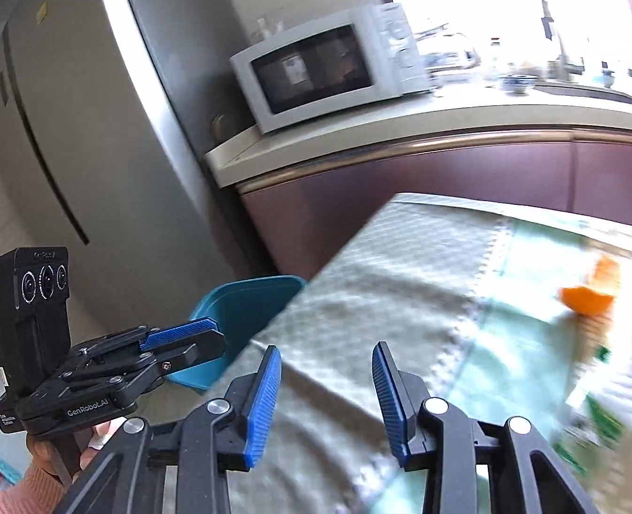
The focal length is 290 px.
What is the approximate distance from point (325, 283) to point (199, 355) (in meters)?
0.16

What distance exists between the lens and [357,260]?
30.4cm

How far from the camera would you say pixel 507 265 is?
223mm

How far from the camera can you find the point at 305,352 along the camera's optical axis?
229mm

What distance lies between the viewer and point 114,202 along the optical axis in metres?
0.58

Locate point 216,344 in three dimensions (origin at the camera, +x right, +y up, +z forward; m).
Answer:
(-0.064, -0.054, 0.170)

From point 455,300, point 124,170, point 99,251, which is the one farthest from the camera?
point 99,251

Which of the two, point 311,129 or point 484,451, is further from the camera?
point 311,129

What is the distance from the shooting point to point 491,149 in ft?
1.45

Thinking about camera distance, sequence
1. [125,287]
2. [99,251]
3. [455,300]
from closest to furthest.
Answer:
1. [455,300]
2. [99,251]
3. [125,287]

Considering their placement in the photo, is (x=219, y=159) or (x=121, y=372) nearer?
(x=121, y=372)

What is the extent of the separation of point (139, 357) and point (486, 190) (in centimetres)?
59.6

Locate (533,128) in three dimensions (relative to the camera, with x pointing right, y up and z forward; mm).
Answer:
(406, 258, 391)

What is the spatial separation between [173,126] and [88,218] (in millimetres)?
404

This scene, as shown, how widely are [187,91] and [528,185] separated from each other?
76.6 centimetres

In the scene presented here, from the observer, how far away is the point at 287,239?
679 mm

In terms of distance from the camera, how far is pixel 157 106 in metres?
0.46

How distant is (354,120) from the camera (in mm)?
534

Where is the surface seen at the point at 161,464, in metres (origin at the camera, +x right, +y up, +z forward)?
(-0.046, -0.059, 0.059)

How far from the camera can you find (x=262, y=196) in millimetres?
619

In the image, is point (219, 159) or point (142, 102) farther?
point (219, 159)

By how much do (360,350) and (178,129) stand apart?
0.56m

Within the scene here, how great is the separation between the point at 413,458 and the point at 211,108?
767 mm
